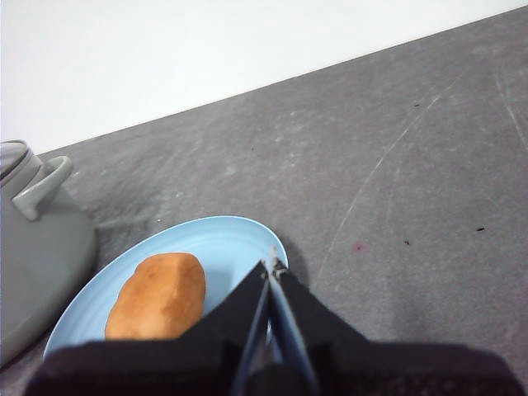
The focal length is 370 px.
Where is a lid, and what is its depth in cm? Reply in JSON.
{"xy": [8, 148], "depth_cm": 39.9}
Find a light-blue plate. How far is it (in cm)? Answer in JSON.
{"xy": [228, 243], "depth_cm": 35.2}
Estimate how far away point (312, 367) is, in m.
0.07
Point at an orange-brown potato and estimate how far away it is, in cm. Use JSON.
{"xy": [158, 304], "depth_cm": 24.8}
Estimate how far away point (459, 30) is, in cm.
65.0
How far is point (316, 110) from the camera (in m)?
0.57
